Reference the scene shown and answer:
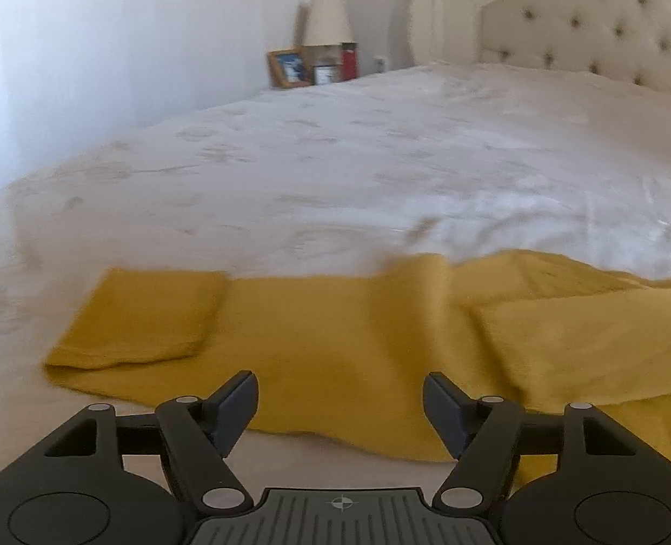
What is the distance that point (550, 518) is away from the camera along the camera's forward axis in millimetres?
51

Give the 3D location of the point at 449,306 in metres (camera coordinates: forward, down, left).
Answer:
(0.229, 0.020, -0.067)

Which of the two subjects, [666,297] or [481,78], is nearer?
[666,297]

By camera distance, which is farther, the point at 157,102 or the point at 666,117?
the point at 157,102

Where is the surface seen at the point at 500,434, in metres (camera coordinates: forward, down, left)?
(0.078, 0.036, -0.037)

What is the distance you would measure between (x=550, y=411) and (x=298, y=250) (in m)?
0.20

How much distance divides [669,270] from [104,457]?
15.69 inches

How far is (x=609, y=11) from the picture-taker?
2.562 ft

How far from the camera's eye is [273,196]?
1.189ft

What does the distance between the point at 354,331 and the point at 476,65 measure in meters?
1.17

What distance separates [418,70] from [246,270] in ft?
3.34

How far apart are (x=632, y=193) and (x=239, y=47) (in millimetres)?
1338

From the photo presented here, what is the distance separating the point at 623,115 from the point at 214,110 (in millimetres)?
879

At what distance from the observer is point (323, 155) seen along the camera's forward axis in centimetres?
45.2

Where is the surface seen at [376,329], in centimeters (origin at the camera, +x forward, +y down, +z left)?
(21.7, 3.1, -2.2)

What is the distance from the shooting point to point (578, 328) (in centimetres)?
21.0

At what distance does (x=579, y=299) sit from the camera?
0.758ft

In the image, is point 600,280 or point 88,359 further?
point 600,280

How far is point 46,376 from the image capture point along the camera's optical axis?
181 millimetres

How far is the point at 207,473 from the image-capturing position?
2.62 inches

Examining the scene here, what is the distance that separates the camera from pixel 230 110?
599mm

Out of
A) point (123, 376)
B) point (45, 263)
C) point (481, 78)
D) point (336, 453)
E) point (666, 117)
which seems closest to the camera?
point (336, 453)

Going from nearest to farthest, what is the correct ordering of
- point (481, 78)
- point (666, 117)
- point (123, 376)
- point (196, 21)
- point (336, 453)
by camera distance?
1. point (336, 453)
2. point (123, 376)
3. point (666, 117)
4. point (481, 78)
5. point (196, 21)
